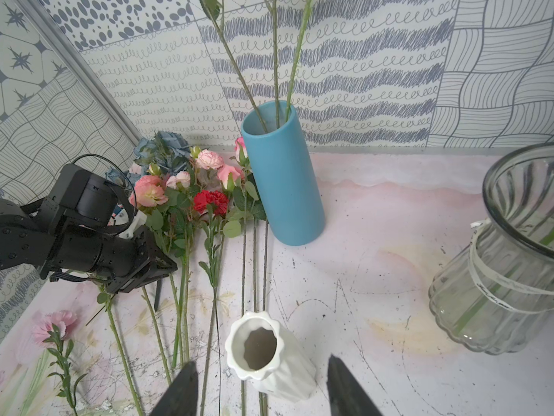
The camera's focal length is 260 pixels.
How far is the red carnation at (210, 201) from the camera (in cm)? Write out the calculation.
True size ≈ 6.7 cm
Edges: (194, 201), (228, 203)
Apparent size = √((228 − 194)² + (203 − 201)²) = 34 px
Depth = focal length × true size / apparent size = 260 × 6.7 / 34 = 51.2 cm
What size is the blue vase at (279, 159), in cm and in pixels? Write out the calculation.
True size ≈ 21.5 cm
Edges: (263, 103), (304, 243)
Apparent size = √((304 − 263)² + (243 − 103)²) = 146 px
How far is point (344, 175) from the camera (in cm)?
51.3
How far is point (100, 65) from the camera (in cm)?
65.7
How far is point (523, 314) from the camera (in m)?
0.22
